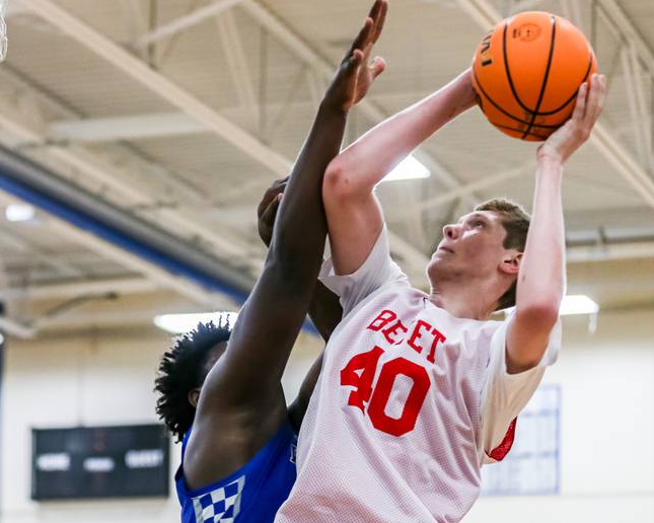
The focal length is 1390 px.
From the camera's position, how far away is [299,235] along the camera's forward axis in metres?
3.07

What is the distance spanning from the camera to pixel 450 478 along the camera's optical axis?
296cm

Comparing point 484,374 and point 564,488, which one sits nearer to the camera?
point 484,374

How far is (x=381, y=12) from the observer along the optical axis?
3101mm

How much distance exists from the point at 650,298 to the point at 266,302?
45.6ft

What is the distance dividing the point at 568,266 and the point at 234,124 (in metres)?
6.36

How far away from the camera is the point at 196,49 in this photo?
1160cm

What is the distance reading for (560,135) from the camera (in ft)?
9.96

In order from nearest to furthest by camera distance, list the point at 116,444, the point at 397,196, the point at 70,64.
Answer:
1. the point at 70,64
2. the point at 397,196
3. the point at 116,444

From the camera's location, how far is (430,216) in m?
15.4

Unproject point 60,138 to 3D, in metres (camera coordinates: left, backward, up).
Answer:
(2.42, -12.57, 1.12)

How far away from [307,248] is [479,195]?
12.2 meters

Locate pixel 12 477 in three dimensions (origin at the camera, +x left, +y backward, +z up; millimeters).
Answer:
(4189, -18481, -2885)

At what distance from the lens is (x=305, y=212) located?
10.1ft

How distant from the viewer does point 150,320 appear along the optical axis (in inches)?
733

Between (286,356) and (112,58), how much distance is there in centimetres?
691

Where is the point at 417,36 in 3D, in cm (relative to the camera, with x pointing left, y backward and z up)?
(-74, -1135, 183)

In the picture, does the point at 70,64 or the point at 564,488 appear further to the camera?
the point at 564,488

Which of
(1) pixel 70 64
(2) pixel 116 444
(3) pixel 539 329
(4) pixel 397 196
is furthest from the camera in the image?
(2) pixel 116 444

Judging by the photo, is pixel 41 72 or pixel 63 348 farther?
pixel 63 348

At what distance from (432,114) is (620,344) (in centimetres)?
1358

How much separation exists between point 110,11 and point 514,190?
214 inches

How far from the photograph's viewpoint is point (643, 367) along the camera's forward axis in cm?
1603
